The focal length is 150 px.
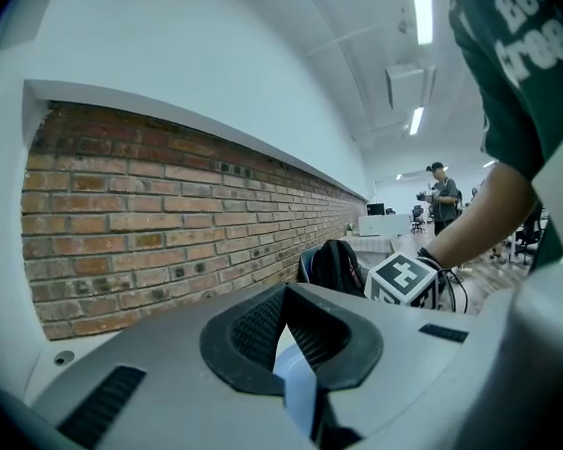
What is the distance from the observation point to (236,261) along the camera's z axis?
0.64m

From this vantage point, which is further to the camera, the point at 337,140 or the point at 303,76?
the point at 337,140

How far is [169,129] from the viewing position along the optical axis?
1.347 ft

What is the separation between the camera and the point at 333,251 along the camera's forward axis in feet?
3.03

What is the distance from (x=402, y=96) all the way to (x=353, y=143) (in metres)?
1.47

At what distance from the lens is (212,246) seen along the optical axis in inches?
21.94

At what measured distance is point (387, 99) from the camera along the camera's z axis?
6.373 feet

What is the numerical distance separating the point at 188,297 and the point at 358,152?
4397 mm

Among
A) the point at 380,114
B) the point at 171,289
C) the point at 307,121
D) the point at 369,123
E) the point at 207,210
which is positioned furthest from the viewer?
the point at 369,123

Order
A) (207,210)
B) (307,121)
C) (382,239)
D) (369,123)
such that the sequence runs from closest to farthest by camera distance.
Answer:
1. (207,210)
2. (307,121)
3. (382,239)
4. (369,123)

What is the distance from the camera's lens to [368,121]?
8.922 feet

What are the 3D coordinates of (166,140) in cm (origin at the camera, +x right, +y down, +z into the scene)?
(-40.9, -29.1, 40.9)

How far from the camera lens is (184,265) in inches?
18.39

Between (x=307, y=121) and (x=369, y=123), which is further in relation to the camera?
(x=369, y=123)

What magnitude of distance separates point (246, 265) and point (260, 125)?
2.116 feet

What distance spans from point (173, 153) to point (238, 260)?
19.73 inches

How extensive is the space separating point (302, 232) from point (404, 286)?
975 mm

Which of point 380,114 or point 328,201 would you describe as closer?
point 328,201

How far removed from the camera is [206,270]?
53.1cm

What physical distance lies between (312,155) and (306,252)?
2.337 ft

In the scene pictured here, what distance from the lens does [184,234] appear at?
0.47 meters

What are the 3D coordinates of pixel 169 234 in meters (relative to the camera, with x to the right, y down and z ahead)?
(-0.368, 0.037, 0.433)

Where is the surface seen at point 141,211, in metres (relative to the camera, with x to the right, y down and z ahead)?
(-0.428, -0.033, 0.364)
